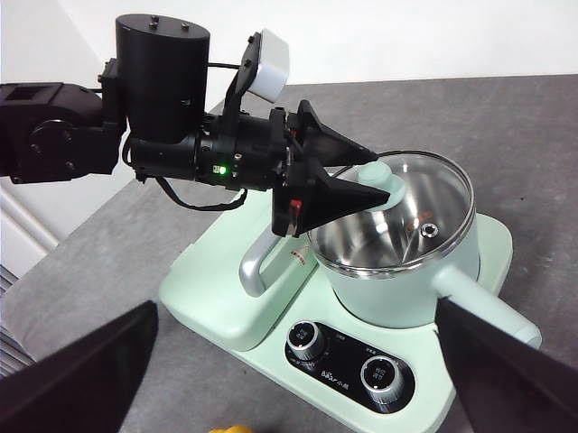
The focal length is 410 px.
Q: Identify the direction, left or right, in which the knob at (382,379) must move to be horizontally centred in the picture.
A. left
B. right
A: A. left
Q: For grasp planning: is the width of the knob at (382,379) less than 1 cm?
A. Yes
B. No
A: B. No
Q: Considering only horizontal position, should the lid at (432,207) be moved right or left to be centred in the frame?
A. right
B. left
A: B. left
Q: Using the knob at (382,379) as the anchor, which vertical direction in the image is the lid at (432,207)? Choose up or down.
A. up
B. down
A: A. up
